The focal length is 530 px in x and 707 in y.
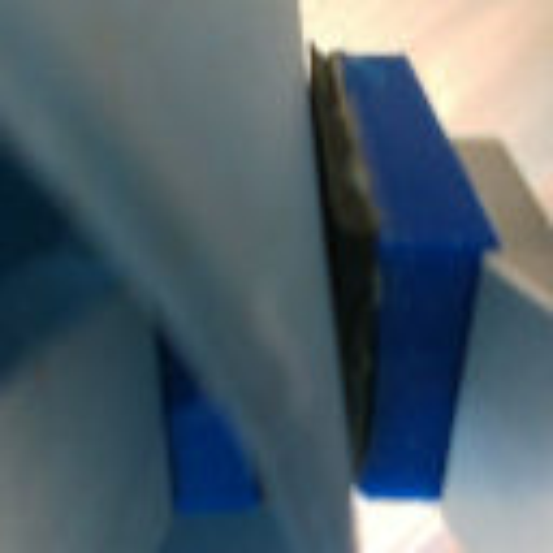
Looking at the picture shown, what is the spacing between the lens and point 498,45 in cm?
31.9

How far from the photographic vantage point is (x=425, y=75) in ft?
1.00

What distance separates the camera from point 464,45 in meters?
0.31

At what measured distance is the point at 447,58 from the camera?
1.009ft

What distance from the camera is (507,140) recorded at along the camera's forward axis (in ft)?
1.14

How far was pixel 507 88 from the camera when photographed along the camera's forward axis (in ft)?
1.09

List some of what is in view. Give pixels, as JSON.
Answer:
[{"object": "blue cup", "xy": [425, 261]}]
